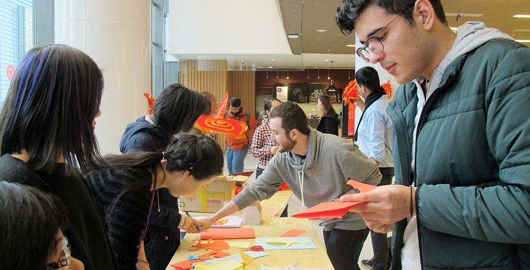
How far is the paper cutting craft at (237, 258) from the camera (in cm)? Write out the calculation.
Edge pixels: (208, 263), (264, 251)
Physical size ≈ 31.1 cm
Apparent size = √((264 − 208)² + (263 − 251)²) = 57 px
Focal length ≈ 390 px
Distance = focal length × physical size ÷ apparent size = 390 × 31.1 ÷ 57 = 212.8 cm
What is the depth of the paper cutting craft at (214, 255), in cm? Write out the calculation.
Edge pixels: (199, 257), (228, 253)
Physical size ≈ 16.7 cm
Apparent size = √((228 − 199)² + (257 − 253)²) = 29 px
Distance = focal length × physical size ÷ apparent size = 390 × 16.7 ÷ 29 = 224.6 cm
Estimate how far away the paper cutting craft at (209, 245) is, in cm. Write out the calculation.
Edge pixels: (191, 246), (229, 246)
Physical size ≈ 22.9 cm
Apparent size = 229 − 191 = 38 px
Distance = focal length × physical size ÷ apparent size = 390 × 22.9 ÷ 38 = 235.0 cm
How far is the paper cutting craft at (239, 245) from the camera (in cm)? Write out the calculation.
Edge pixels: (226, 242), (251, 242)
Physical size ≈ 15.0 cm
Apparent size = 251 − 226 = 25 px
Distance = focal length × physical size ÷ apparent size = 390 × 15.0 ÷ 25 = 234.0 cm
